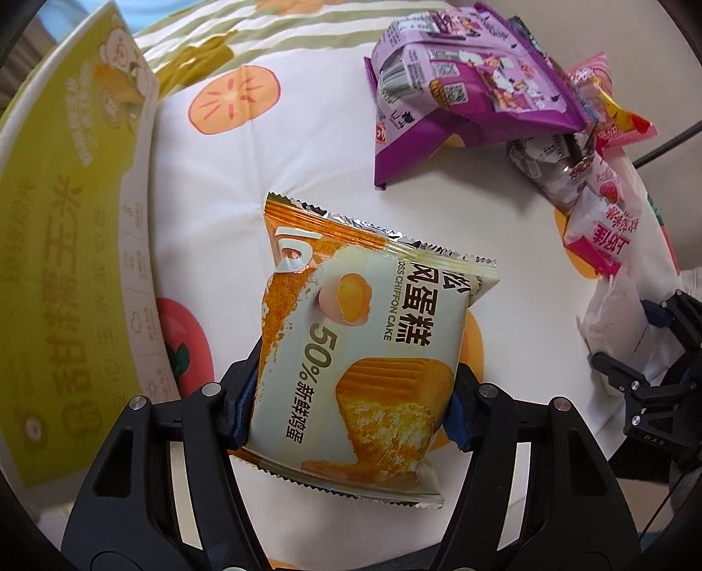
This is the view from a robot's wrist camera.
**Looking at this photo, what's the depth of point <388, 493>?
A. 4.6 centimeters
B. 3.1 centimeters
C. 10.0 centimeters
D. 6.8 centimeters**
D

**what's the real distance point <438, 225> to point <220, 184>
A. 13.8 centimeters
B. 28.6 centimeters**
A

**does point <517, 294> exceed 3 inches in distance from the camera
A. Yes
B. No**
A

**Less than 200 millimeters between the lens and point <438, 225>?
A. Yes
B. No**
A

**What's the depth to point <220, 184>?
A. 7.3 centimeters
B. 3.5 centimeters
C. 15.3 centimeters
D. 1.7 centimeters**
C

